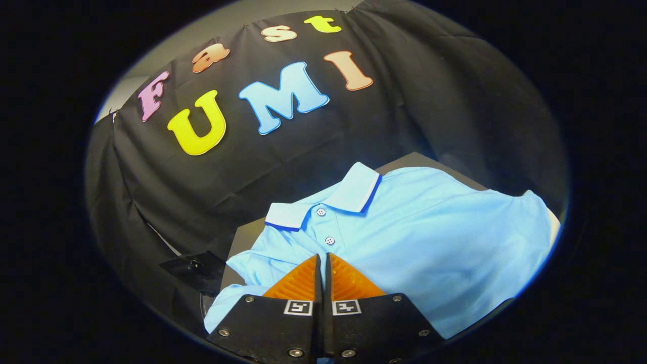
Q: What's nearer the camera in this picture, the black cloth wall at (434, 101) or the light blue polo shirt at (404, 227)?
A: the light blue polo shirt
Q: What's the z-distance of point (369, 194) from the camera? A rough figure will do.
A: 20 centimetres
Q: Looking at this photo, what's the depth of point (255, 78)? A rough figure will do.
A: 56 centimetres
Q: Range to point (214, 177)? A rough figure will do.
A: 68 centimetres
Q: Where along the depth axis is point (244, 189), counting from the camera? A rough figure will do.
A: 74 centimetres
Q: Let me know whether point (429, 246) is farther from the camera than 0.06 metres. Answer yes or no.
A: yes
